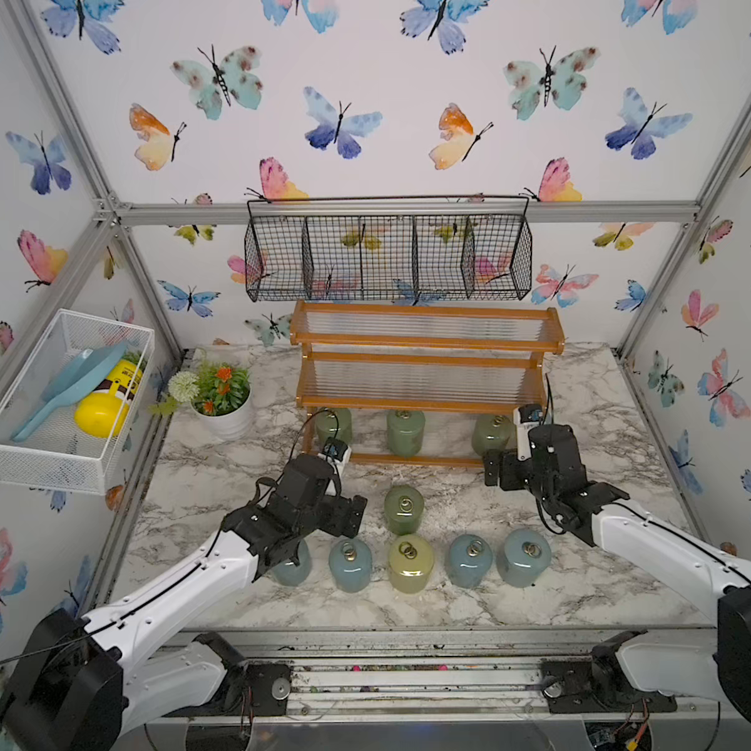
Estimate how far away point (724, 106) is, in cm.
82.0
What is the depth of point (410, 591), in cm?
85.2
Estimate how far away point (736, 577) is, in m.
0.46
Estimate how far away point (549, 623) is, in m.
0.82
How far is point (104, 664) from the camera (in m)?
0.41
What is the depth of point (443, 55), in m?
0.77
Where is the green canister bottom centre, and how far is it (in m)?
(407, 427), 0.970 m
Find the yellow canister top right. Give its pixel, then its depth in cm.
(411, 559), 80.1 cm
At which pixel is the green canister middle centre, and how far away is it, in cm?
(403, 505), 86.4 cm
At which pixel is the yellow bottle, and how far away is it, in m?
(101, 414), 0.711 m
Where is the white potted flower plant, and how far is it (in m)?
(219, 396), 0.966 m
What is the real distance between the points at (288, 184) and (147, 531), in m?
0.74
